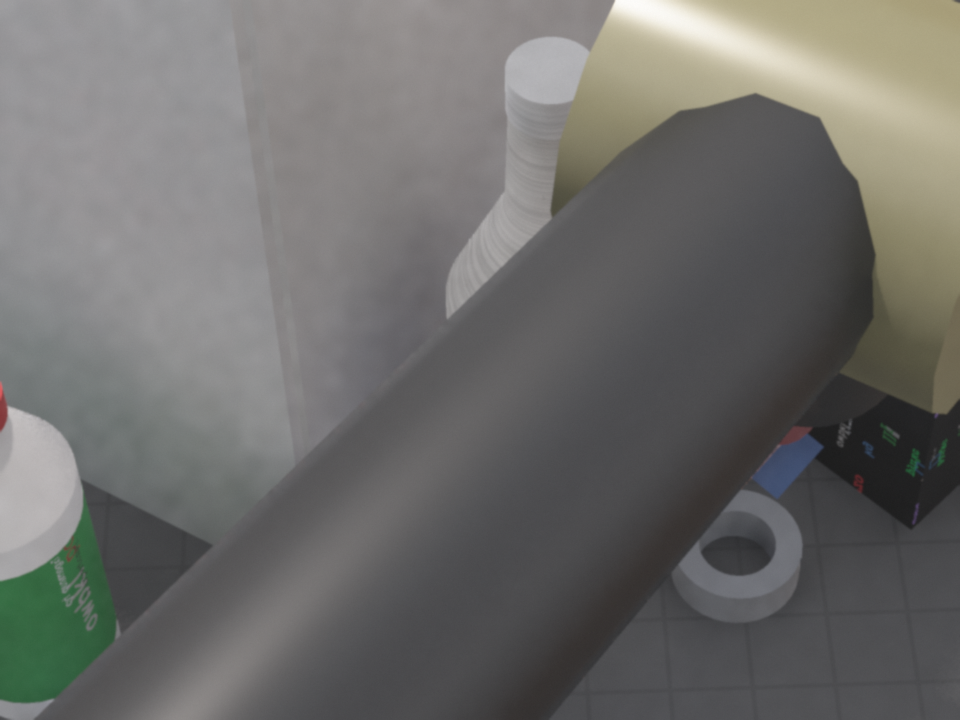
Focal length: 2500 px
What's the depth of the surface at (177, 45) in this frame?
(1) 162.6 centimetres (2) 39.4 centimetres (3) 330.2 centimetres (4) 80.1 centimetres
-> 4
Camera distance of the surface at (771, 215)?
(1) 27.3 centimetres (2) 57.7 centimetres (3) 6.1 centimetres (4) 12.9 centimetres
-> 2
Find how much deeper the surface at (92, 485) is than the surface at (677, 373) in this image.
(1) 77.6 centimetres (2) 111.9 centimetres (3) 53.7 centimetres (4) 161.6 centimetres
-> 3
